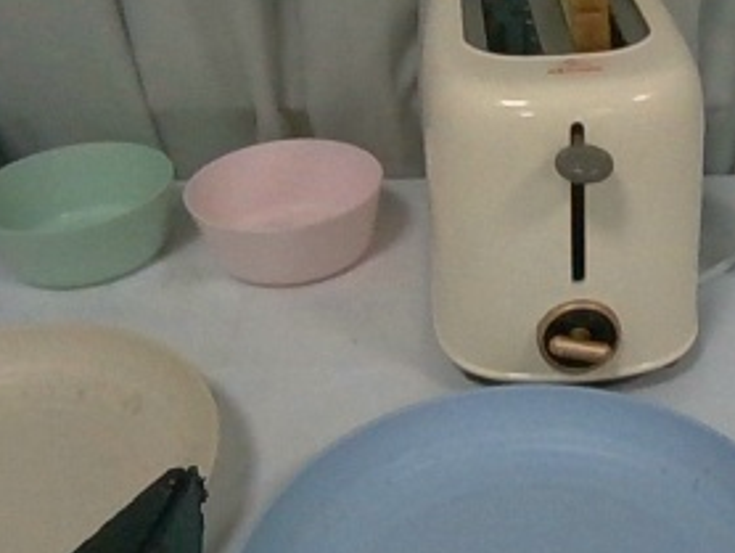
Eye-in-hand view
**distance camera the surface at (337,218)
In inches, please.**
approx. 24 in

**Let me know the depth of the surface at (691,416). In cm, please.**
approx. 49 cm

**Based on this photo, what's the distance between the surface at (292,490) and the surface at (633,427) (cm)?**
approx. 15 cm

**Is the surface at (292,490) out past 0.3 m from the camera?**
yes

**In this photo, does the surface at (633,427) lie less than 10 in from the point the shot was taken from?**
no

